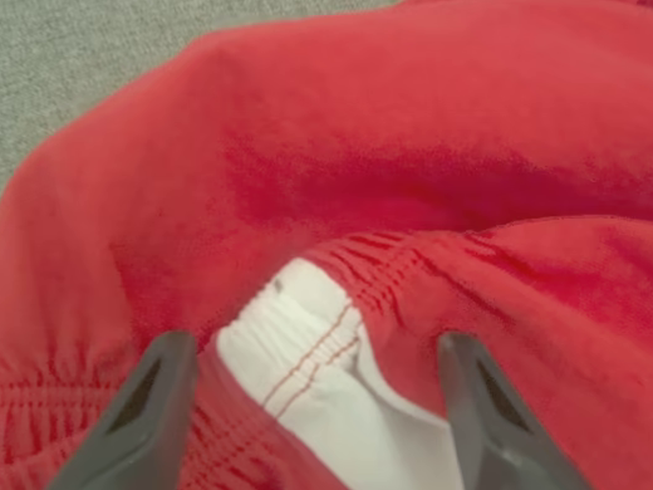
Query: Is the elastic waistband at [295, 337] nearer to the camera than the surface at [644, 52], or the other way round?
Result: The elastic waistband at [295, 337].
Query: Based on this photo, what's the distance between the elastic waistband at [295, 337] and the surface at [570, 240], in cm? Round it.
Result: 5 cm.
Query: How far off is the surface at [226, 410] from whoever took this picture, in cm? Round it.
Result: 10 cm.
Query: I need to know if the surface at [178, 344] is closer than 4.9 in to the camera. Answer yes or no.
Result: Yes.
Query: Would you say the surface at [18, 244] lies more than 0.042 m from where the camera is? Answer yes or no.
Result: Yes.
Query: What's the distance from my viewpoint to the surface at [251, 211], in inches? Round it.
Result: 4 in.
